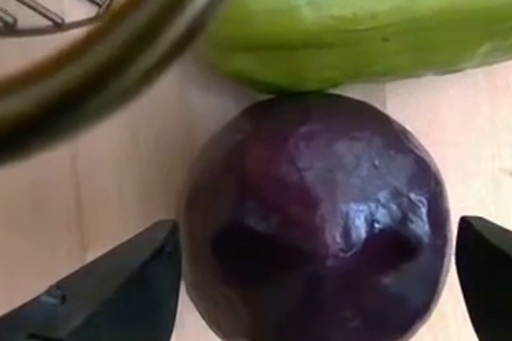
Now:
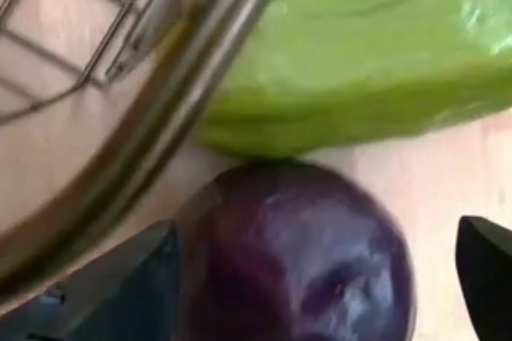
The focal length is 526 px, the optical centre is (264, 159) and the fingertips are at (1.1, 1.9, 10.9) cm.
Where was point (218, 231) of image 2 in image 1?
[247, 164]
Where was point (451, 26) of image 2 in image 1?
out of view
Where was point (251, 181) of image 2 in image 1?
[281, 111]
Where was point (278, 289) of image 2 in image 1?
[310, 223]
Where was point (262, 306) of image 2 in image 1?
[292, 240]
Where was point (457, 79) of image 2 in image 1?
[503, 7]
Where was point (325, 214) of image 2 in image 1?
[361, 146]
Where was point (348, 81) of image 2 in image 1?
[385, 5]
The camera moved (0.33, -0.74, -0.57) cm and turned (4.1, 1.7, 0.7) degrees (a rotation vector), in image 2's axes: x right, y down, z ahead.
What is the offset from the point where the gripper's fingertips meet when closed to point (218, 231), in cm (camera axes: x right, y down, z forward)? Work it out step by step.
In image 1: (247, 164)
Lens distortion: small
Without the rotation = (247, 164) rotated by (-4.1, -1.7, -0.7) degrees = (232, 202)
Parallax in y = 202 - 231 = -29 px
Pixels from centre = 202 - 159 = 43 px
Depth = (focal length * move down - pixels from centre * move ahead) / parallax = (526 * (-0.74) - 43 * (-0.57)) / (-29) = (-389.24 - (-24.51)) / (-29) = -364.73 / (-29) = 12.6 cm
Right of the camera = (x - centre x) * depth / focal length = (218 - 264) * 12.6 / 526 = -1.1 cm
Down from the camera = (y - centre y) * depth / focal length = (231 - 159) * 12.6 / 526 = 1.7 cm
From the fingertips = (right, down, depth) - fingertips = (-1.1, 1.7, 12.6) - (1.1, 1.9, 10.9) = (-2.2, -0.2, 1.7) cm
Between the fingers? no
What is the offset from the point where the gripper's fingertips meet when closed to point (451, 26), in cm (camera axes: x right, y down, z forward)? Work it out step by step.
In image 1: out of view, so can't triangulate
Estimated depth ≈ 13.0 cm
Right of the camera = (x - centre x) * depth / focal length = (451 - 264) * 13.0 / 526 = 4.6 cm
Down from the camera = (y - centre y) * depth / focal length = (26 - 159) * 13.0 / 526 = -3.3 cm
From the fingertips = (right, down, depth) - fingertips = (4.6, -3.3, 13.0) - (1.1, 1.9, 10.9) = (3.5, -5.2, 2.1) cm
Between the fingers? no
